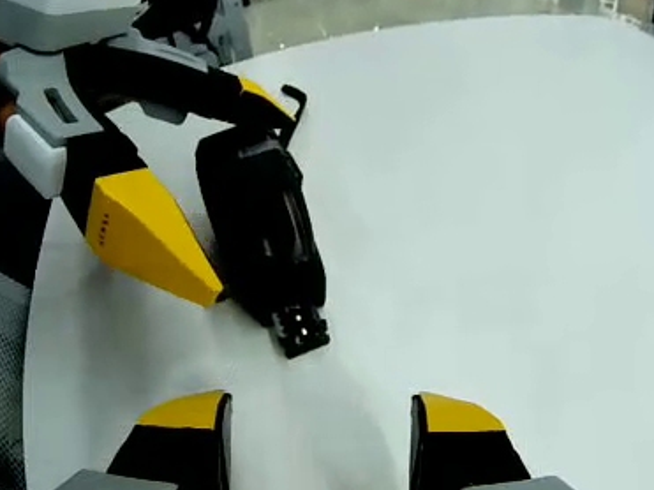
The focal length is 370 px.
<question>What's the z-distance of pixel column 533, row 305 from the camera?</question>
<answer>17.8 centimeters</answer>
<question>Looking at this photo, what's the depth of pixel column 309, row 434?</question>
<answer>15.5 centimeters</answer>
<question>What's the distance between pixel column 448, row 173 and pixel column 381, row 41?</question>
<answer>25.0 centimeters</answer>
